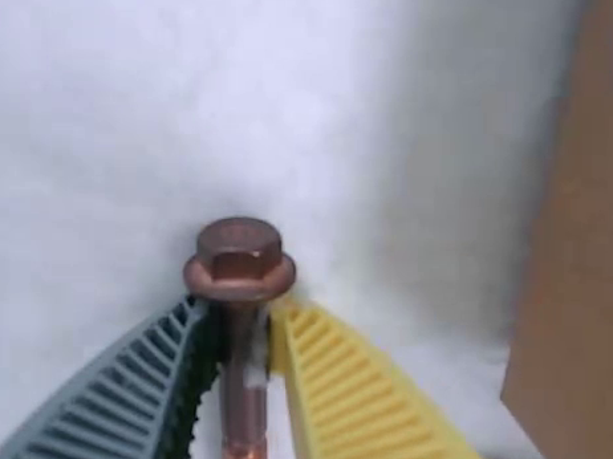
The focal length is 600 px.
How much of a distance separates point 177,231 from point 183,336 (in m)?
0.029

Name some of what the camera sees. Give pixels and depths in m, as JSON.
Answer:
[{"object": "copper bolt", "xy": [239, 264], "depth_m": 0.114}]

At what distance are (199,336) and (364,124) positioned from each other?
0.054m

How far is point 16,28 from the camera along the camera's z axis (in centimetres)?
11.4

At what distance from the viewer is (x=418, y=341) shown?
0.143 m

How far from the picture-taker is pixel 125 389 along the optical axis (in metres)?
0.097

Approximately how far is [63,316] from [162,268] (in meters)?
0.027

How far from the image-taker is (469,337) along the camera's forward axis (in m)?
0.143

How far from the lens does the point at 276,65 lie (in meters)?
0.119

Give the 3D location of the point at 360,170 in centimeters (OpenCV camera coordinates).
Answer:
(1.1, -1.3, 12.9)

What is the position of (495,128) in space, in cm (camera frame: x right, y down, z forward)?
(3.9, -2.1, 12.7)

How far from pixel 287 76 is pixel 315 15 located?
0.013 metres

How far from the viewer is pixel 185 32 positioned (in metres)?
0.116

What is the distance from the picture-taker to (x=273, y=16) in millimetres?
116

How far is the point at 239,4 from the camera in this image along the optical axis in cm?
11.4
